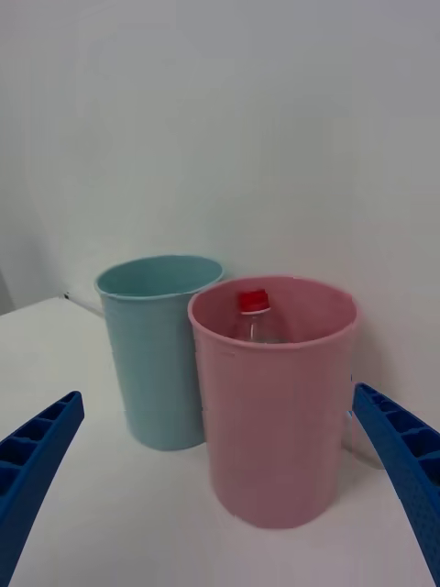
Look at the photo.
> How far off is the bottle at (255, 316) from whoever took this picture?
Maybe 41.6 cm.
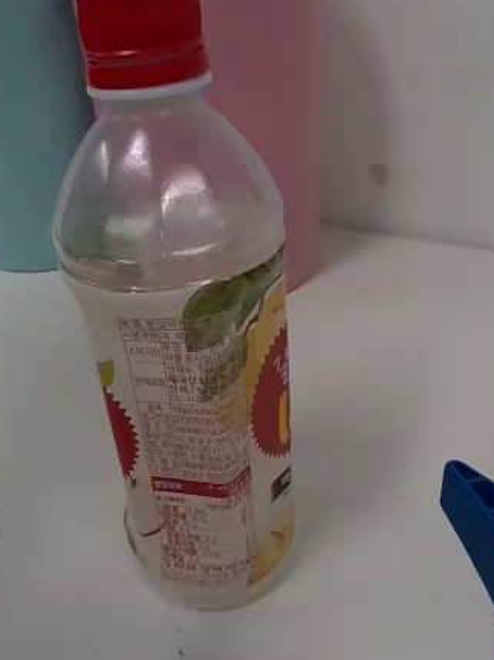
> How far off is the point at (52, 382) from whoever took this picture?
Maybe 35.7 cm.
